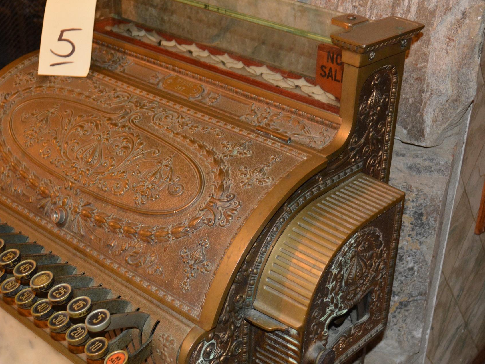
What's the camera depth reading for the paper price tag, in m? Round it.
1.18 m
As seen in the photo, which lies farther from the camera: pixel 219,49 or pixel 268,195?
pixel 219,49
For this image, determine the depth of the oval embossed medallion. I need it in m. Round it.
1.12 m
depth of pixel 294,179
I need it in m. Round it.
1.01 m
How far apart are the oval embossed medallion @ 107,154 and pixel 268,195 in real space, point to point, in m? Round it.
0.21 m
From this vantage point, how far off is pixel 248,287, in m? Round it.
1.01 m
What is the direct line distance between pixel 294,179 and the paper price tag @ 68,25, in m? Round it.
0.34 m
